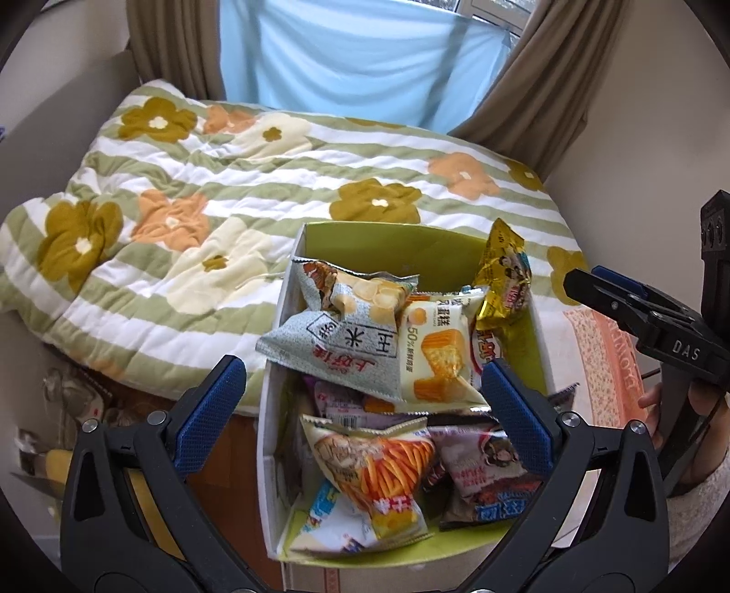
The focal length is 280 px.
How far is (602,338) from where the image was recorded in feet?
1.540

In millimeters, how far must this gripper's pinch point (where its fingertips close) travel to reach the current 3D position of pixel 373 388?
100

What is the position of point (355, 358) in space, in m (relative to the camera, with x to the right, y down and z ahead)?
(-0.007, 0.057, 0.205)

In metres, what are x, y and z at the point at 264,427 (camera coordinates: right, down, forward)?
(-0.071, 0.104, 0.172)

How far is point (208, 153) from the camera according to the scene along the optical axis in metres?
0.775

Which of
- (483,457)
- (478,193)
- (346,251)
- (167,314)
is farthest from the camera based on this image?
(478,193)

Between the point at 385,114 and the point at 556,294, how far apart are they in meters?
1.152

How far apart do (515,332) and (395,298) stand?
17.8cm

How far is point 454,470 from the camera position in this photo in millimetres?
181

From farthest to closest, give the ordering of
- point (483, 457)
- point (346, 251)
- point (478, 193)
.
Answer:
point (478, 193) → point (346, 251) → point (483, 457)

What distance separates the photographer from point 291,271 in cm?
24.2

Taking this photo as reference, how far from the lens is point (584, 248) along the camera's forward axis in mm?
1066

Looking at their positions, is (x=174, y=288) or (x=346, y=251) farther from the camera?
(x=174, y=288)

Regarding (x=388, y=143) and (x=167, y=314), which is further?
(x=388, y=143)

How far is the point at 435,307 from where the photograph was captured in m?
0.255

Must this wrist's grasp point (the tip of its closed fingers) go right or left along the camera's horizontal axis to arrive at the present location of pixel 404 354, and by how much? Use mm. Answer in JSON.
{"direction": "right", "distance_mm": 36}

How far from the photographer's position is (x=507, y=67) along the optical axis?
3.114 feet

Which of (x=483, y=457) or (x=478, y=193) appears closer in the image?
(x=483, y=457)

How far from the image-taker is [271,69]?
977 millimetres

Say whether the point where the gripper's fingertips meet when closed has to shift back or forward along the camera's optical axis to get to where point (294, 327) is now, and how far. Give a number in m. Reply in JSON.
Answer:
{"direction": "forward", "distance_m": 0.077}

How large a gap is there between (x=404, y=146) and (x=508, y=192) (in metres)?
0.487

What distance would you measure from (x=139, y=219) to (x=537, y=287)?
3.894 feet

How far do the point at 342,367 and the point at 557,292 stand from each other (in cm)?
86.3

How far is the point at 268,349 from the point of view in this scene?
0.201 m

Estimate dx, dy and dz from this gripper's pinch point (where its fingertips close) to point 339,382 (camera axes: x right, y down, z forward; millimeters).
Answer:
(-19, 44, 80)

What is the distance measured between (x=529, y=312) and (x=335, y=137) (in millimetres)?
960

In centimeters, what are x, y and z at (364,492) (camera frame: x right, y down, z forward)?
(0.0, 13.9, 14.7)
